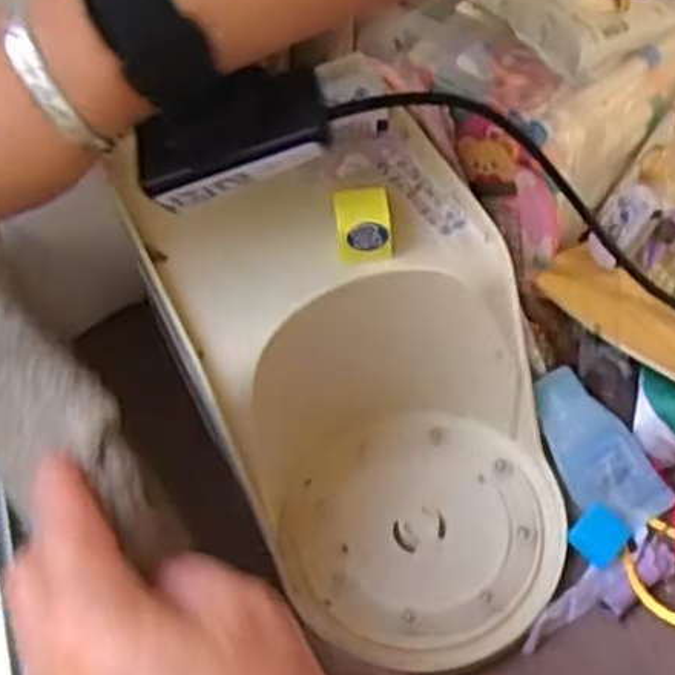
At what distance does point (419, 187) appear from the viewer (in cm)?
42.0

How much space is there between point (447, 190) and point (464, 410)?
0.109 metres

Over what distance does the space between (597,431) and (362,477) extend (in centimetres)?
10.5

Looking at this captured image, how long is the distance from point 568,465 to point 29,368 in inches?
8.95

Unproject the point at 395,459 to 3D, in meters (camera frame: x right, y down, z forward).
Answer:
(0.026, 0.055, 0.465)

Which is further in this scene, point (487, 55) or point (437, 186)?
point (487, 55)

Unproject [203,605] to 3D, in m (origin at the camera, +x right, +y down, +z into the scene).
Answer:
(-0.033, 0.066, 0.259)

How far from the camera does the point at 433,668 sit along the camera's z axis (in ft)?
1.353

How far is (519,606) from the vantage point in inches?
16.36

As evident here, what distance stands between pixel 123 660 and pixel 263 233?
212mm

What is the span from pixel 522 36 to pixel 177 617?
0.316m

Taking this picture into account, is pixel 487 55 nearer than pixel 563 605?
No

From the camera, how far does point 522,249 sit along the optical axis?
0.458 meters

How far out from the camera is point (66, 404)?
0.335m

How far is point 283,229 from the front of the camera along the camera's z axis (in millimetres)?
417

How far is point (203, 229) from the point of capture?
1.364 ft

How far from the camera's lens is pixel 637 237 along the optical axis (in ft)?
1.522

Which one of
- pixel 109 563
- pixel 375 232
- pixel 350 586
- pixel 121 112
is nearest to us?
pixel 109 563

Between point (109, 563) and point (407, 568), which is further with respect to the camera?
point (407, 568)

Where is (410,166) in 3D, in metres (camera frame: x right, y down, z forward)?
(0.031, -0.072, 0.427)

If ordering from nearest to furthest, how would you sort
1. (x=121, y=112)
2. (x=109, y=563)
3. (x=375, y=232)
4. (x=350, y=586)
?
(x=109, y=563)
(x=121, y=112)
(x=375, y=232)
(x=350, y=586)

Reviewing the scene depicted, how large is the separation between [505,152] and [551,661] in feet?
0.708

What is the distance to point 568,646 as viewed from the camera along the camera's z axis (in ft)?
1.371
